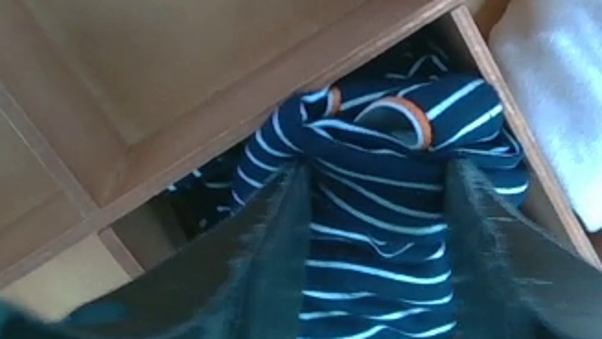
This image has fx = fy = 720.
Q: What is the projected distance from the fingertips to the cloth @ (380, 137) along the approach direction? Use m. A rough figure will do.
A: 0.01 metres
